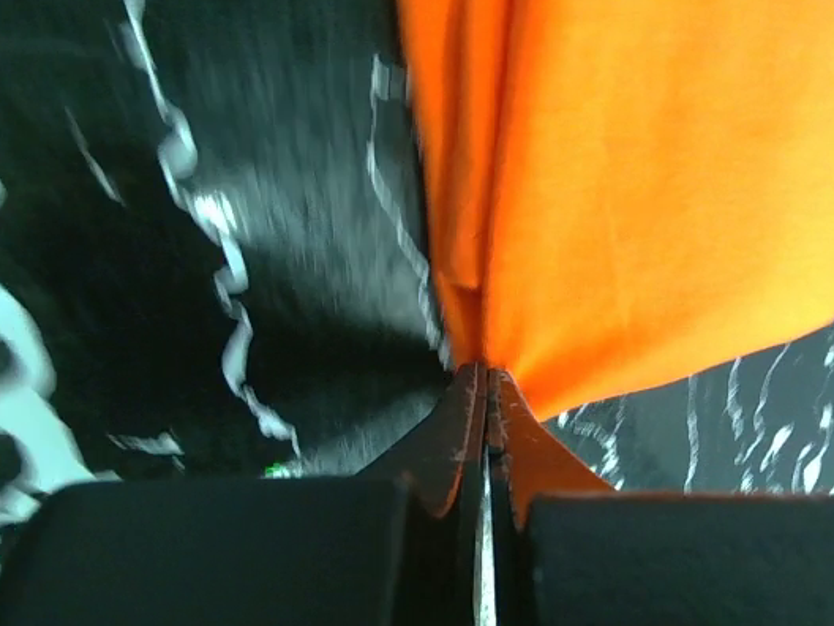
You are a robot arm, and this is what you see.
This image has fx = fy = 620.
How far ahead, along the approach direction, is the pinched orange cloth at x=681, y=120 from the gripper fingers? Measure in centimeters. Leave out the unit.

6.4

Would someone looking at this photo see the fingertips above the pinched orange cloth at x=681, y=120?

no

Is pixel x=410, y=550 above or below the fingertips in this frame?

below

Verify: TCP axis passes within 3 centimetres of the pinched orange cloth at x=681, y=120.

no

